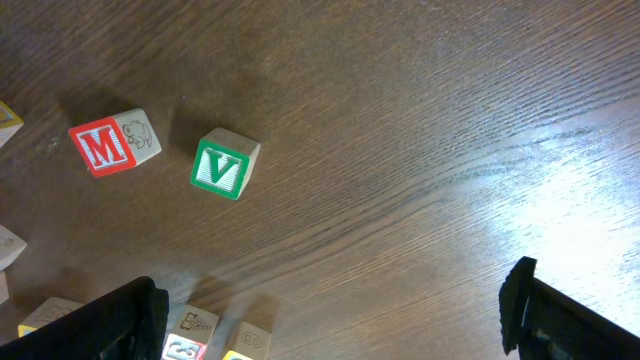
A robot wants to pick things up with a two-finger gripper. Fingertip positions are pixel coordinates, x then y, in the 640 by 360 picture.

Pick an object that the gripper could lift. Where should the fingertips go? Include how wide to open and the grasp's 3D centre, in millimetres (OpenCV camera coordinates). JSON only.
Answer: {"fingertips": [[99, 87], [152, 181]], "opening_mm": 64, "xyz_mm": [-120, -26, 204]}

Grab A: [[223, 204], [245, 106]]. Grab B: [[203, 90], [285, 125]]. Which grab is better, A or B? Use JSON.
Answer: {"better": "A", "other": "misses"}

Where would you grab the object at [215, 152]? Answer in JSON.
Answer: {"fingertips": [[190, 143], [270, 171]]}

